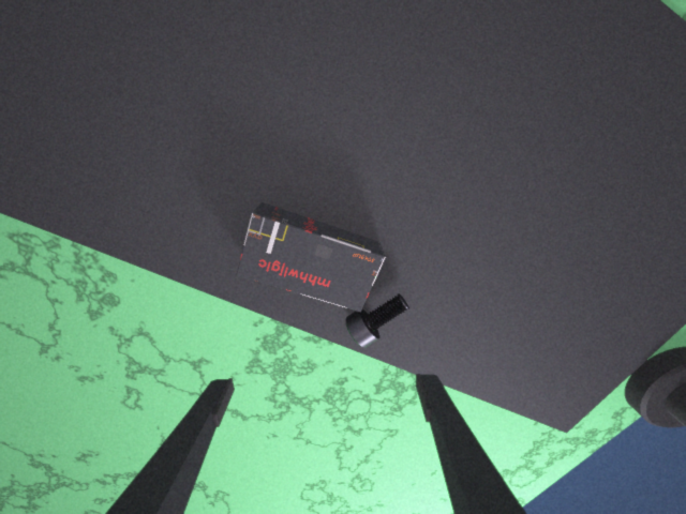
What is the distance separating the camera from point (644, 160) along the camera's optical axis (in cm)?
23.5

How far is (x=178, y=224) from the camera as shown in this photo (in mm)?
244

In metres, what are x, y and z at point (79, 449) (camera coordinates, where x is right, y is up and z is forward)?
(-0.287, -0.210, 0.340)

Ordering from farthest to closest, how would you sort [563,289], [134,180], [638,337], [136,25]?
[638,337] > [563,289] > [134,180] > [136,25]

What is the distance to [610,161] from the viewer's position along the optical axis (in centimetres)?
23.5

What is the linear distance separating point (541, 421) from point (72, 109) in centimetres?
50.6

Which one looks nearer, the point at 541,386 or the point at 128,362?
the point at 128,362

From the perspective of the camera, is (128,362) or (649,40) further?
(128,362)

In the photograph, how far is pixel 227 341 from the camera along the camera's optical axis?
0.952 ft

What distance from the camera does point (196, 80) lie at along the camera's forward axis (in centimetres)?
20.6

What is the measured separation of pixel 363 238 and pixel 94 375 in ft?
0.96

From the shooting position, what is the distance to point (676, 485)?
144.4cm

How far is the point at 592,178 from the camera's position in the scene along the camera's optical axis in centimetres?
23.9

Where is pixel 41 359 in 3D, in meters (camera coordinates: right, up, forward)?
(-0.282, -0.096, 0.292)

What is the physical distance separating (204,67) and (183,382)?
0.909ft

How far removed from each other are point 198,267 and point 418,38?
0.760 ft

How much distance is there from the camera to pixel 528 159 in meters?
0.23
